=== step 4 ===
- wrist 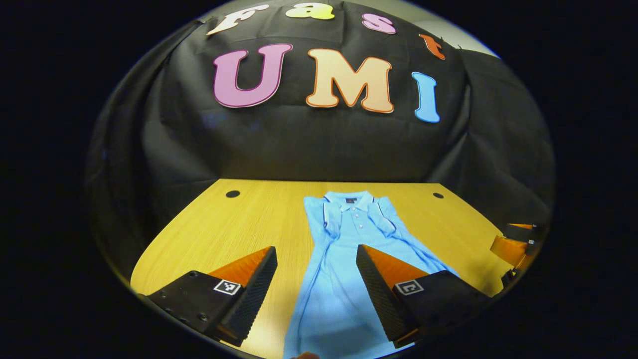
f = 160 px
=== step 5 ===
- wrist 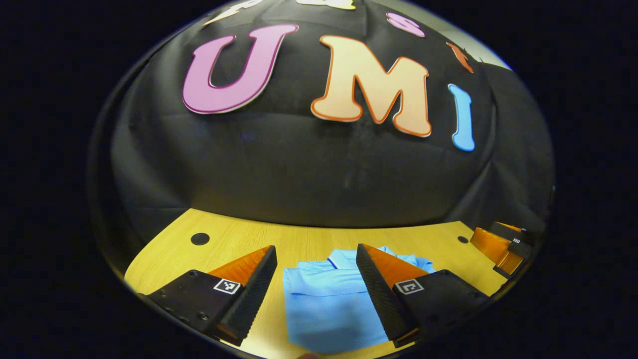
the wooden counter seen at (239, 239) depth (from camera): 32.4 centimeters
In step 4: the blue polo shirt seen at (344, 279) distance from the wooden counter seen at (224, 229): 30.4 centimeters
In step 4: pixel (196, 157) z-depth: 52.0 centimeters
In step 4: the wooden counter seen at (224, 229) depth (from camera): 33.1 centimeters
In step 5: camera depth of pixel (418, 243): 35.8 centimeters
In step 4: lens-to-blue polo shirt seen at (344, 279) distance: 22.8 centimeters
